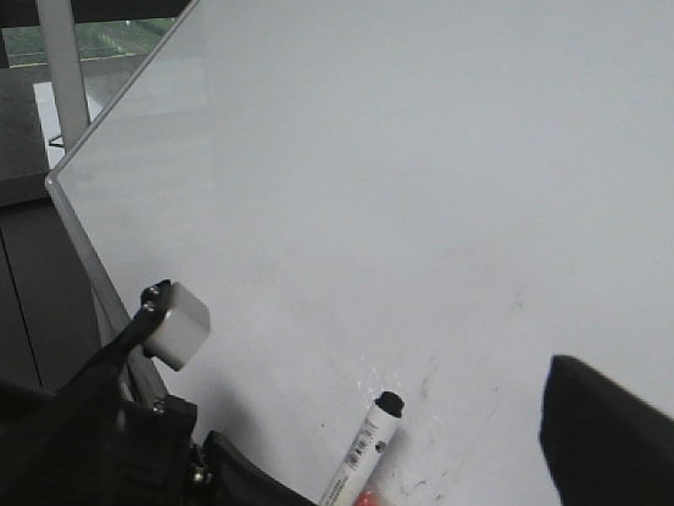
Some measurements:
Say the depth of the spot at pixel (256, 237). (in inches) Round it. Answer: It's 19 in away.
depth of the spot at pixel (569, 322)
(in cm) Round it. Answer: Looks like 31 cm.
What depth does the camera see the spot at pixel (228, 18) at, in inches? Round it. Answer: I'd estimate 28 in.
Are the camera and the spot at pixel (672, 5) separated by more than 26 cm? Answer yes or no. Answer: Yes
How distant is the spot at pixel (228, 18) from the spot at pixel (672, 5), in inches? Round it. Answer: The distance is about 20 in.
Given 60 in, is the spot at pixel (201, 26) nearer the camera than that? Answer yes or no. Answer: Yes
